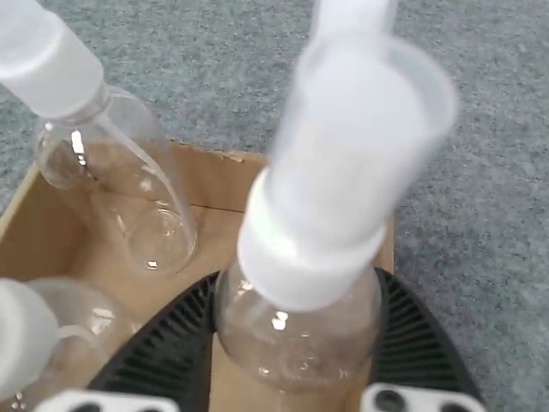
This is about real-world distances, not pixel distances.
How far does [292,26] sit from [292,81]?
0.07 meters

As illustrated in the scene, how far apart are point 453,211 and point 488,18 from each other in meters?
0.25

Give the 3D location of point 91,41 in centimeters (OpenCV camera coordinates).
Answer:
(-15.4, -13.3, 31.2)

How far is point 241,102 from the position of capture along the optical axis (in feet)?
0.94

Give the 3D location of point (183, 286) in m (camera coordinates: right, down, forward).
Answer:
(-0.052, 0.041, 0.201)

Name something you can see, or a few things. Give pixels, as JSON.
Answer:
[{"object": "capped bottle", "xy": [318, 215]}]

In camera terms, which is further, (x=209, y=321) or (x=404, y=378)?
(x=209, y=321)

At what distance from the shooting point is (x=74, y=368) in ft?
0.32

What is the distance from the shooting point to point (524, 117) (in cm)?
29.7

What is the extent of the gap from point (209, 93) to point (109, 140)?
172mm

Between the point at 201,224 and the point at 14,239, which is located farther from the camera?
the point at 201,224

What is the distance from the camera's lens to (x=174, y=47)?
31.4cm

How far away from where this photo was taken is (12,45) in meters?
0.09

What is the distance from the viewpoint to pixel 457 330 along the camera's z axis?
0.20 meters

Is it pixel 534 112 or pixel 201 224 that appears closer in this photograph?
pixel 201 224

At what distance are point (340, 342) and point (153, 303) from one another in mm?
127

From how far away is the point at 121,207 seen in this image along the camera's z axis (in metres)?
0.16

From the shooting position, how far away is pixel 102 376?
0.08 m
